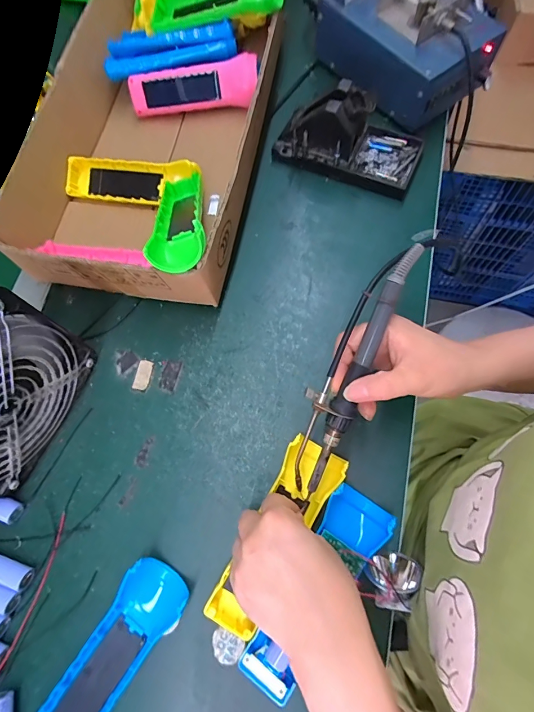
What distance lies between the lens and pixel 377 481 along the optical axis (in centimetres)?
33.3

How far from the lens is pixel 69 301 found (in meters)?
0.406

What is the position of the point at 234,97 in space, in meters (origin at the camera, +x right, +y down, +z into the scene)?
(-0.038, -0.302, 0.437)

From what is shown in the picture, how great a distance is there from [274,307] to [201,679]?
32.1cm

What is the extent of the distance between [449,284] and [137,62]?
3.075ft

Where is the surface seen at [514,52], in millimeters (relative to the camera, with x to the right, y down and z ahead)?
(460, -564, 696)

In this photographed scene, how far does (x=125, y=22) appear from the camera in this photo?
0.506 m

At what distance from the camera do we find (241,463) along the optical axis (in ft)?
1.119

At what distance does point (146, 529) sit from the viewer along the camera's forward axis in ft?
1.085

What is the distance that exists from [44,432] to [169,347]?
5.32 inches

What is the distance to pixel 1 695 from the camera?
288 mm

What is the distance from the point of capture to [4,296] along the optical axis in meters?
0.256

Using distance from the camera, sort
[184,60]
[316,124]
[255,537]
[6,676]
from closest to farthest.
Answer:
[255,537], [6,676], [316,124], [184,60]

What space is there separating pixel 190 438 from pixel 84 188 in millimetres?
318

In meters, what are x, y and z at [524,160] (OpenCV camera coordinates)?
(0.437, -0.332, 0.635)

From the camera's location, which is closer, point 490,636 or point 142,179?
point 490,636

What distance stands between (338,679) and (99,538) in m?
0.224

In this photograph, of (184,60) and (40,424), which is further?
(184,60)

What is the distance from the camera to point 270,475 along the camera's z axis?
0.336 meters

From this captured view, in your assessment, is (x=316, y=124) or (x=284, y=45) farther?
(x=284, y=45)

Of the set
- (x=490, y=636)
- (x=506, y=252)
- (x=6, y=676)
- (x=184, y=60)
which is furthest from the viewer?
(x=506, y=252)

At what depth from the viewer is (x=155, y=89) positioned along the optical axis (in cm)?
44.3

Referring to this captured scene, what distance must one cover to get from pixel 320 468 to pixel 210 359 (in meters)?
0.153
